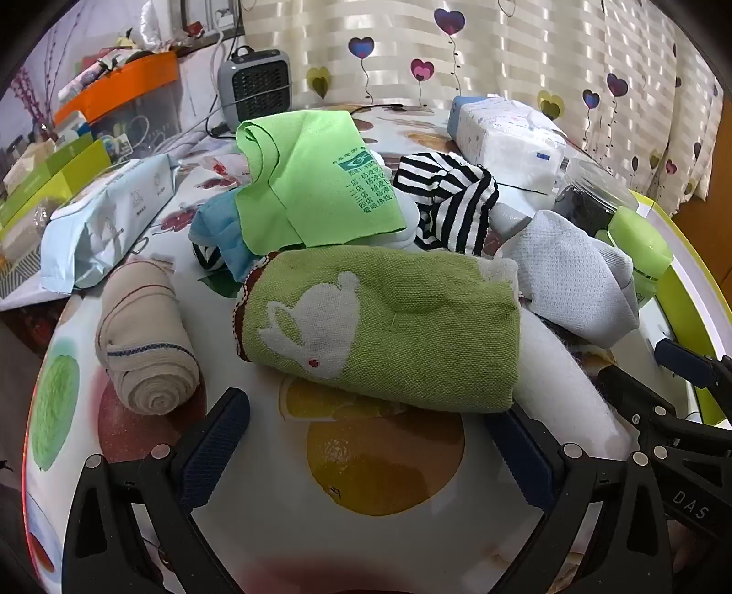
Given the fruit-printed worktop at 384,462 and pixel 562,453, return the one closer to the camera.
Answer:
pixel 562,453
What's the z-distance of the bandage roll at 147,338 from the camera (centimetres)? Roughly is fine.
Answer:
approx. 9 cm
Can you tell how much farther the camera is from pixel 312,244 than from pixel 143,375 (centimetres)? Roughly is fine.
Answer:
approx. 5 cm
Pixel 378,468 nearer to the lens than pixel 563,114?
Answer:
yes
